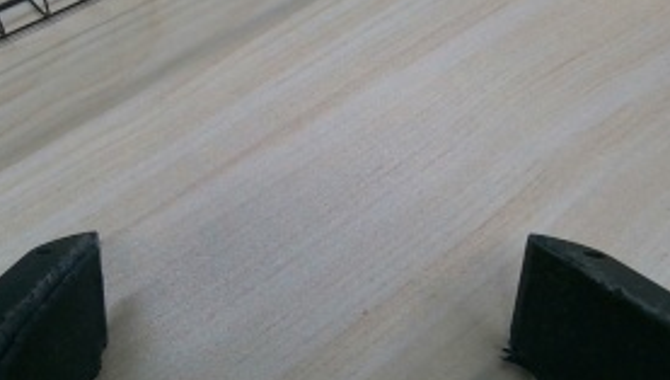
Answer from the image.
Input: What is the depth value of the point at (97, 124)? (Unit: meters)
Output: It's roughly 0.127 m from the lens.
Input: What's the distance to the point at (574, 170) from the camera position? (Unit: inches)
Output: It's 5.4 in away.
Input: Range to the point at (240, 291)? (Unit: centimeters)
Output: 10.9 cm, roughly.
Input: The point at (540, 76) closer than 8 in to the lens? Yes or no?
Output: yes
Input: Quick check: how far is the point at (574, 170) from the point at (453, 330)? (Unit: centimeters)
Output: Around 5.4 cm.
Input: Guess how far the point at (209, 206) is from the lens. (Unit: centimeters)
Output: The camera is 11.9 cm from the point at (209, 206).
